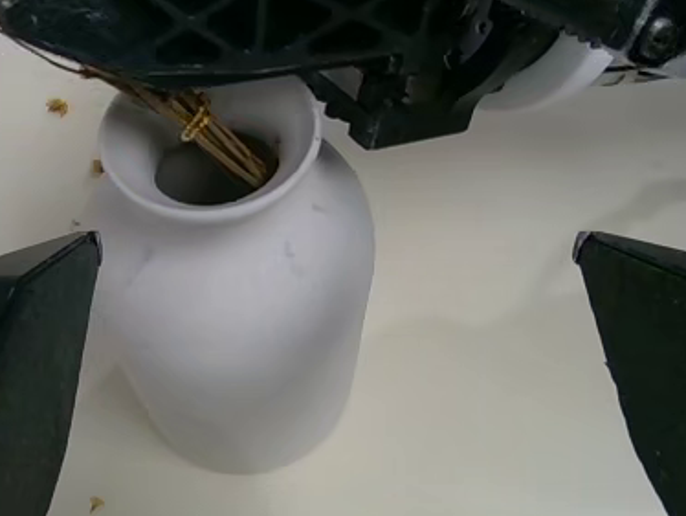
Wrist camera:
the spot at (343,355) distance from the bottle vase at pixel (235,318):
0.047 m
the spot at (39,292) z distance from camera:
0.077 m
the spot at (39,292) to the spot at (180,44) dist:
0.049 m
the spot at (180,44) depth value:
0.108 m
closer to camera (the spot at (343,355) vs the bottle vase at pixel (235,318)):
The bottle vase at pixel (235,318)
straight-line distance the spot at (611,48) to the spot at (375,504):
0.176 m
farther item, the spot at (375,504) vs the spot at (611,48):
The spot at (375,504)
farther from viewpoint the spot at (347,463) vs the spot at (57,318):
The spot at (347,463)
